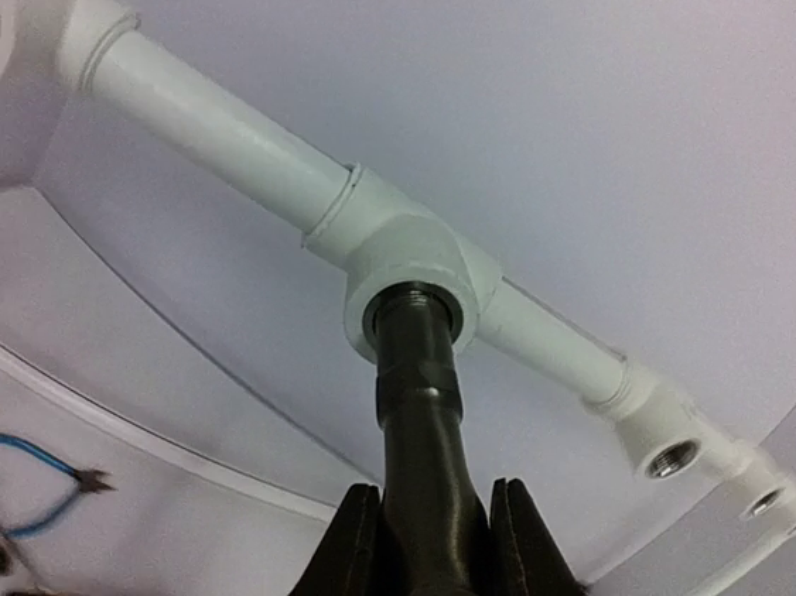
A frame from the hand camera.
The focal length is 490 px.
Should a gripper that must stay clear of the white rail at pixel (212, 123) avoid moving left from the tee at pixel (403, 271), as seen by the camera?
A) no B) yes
B
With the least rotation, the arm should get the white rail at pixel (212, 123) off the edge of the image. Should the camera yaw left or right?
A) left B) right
B
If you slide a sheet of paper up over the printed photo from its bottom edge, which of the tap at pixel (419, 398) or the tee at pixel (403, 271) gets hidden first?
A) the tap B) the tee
A
